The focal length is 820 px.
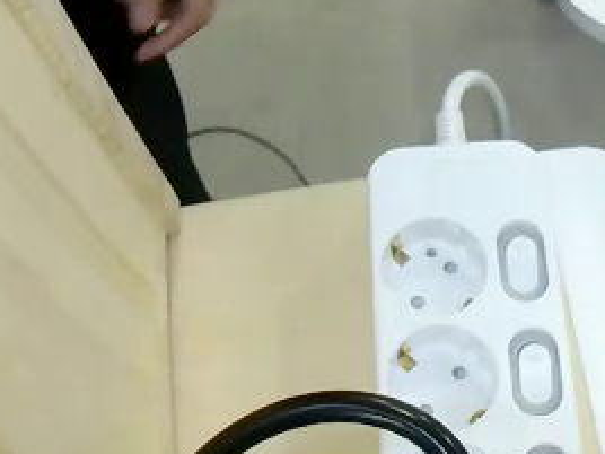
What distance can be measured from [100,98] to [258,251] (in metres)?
0.103

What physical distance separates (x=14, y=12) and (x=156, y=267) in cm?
13.6

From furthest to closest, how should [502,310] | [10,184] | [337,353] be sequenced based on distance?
1. [337,353]
2. [502,310]
3. [10,184]

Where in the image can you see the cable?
(258, 432)

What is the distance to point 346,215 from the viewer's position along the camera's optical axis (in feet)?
1.139

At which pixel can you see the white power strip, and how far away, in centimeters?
(457, 265), 29.0 centimeters

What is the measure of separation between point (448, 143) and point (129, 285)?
13.3cm

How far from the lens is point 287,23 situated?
166.9cm

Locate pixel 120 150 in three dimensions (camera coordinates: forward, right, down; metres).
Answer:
(0.298, -0.068, -0.029)

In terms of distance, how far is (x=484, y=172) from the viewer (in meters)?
0.303

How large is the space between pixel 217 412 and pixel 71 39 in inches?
6.04

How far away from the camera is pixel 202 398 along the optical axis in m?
0.320

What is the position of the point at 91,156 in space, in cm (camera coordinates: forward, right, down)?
(27.7, -7.3, -2.5)

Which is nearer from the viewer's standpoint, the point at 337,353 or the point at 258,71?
the point at 337,353

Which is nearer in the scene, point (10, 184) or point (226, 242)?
point (10, 184)

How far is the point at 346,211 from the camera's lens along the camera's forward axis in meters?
0.348

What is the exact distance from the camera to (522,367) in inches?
10.54

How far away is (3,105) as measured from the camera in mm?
212

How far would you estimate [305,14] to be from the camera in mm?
1673
